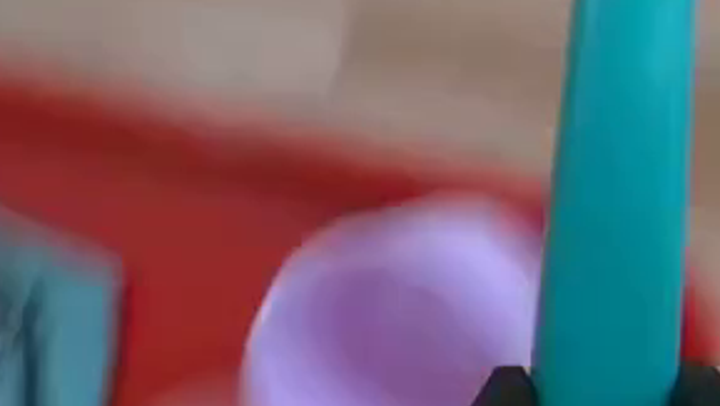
the surface at 367,153 depth from viewpoint ... 33 centimetres
closest to lens, the surface at 661,330 or the surface at 178,21 ... the surface at 661,330
the surface at 561,207 ↔ the surface at 178,21 distance ... 29 centimetres
